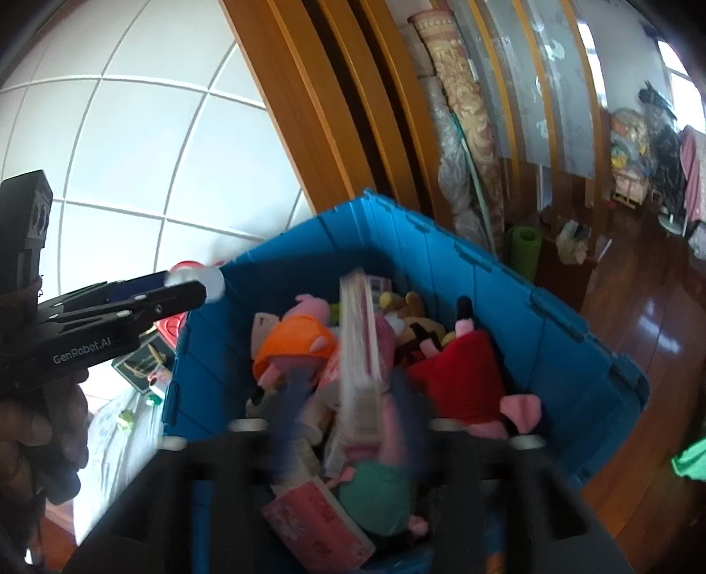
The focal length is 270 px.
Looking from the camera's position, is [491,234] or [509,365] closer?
[509,365]

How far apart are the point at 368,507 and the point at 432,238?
33.7cm

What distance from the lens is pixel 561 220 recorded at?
916mm

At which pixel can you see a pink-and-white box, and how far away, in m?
(360, 353), 0.136 m

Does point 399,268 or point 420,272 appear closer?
point 420,272

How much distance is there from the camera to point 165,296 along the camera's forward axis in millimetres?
130

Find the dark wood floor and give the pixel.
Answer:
(640, 331)

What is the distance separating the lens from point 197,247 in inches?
31.08

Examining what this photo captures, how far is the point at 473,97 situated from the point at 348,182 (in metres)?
0.620

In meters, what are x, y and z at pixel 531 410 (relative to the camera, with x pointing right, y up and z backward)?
(0.188, -0.112, -0.215)

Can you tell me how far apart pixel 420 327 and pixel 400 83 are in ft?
2.604

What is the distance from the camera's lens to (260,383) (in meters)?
0.366

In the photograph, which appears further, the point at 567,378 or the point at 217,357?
the point at 217,357

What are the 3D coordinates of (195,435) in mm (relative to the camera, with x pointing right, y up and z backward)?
(-178, -156, -254)

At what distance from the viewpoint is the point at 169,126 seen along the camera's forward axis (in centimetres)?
56.4

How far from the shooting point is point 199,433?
26.1 centimetres

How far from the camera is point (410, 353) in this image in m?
0.348

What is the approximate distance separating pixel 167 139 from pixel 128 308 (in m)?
0.813

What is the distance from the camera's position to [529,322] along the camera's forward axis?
0.210 meters
